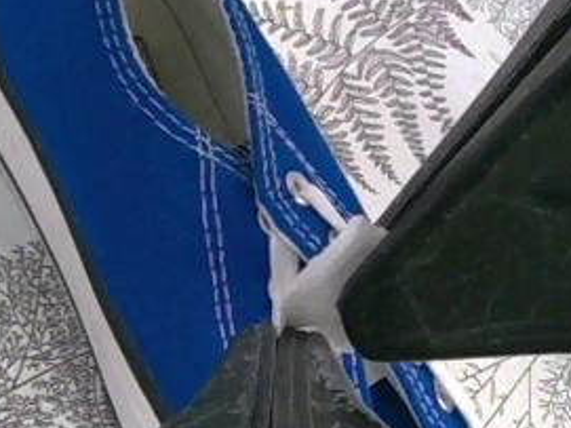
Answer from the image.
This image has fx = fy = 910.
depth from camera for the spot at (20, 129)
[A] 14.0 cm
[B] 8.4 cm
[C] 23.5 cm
C

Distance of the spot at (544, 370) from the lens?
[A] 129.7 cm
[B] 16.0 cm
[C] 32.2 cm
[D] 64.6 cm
C

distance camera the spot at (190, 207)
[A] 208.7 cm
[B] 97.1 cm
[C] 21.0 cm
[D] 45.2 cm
C

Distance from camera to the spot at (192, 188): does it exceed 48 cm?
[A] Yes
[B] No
B

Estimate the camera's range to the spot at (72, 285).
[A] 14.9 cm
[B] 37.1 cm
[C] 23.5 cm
C

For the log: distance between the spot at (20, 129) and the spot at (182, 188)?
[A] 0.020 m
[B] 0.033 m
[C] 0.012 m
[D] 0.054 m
D

